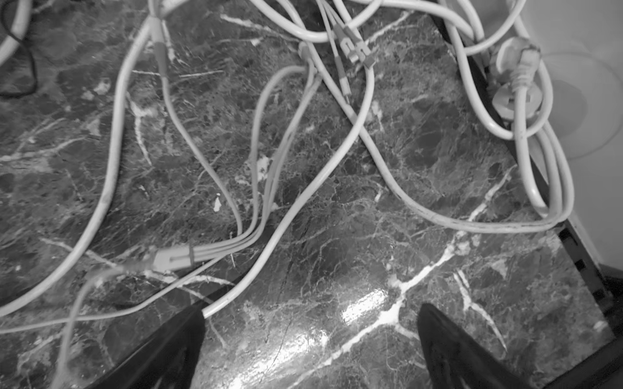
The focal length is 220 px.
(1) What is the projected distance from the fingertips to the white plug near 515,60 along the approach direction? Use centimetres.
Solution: Approximately 15.9 centimetres
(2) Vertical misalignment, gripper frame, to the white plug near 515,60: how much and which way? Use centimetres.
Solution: 9.9 centimetres up
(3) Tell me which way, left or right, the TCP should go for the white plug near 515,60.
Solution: Right
